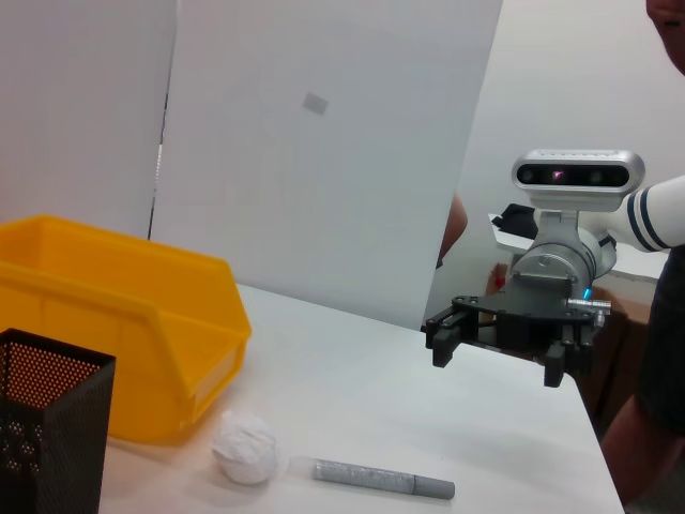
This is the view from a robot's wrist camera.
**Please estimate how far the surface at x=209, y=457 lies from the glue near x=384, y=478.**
5.3 in

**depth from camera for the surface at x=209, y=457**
19.7 in

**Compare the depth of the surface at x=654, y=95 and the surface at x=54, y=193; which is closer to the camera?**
the surface at x=54, y=193

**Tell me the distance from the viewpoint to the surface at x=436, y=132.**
33.4 in

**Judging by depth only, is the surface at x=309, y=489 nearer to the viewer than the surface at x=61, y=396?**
nope

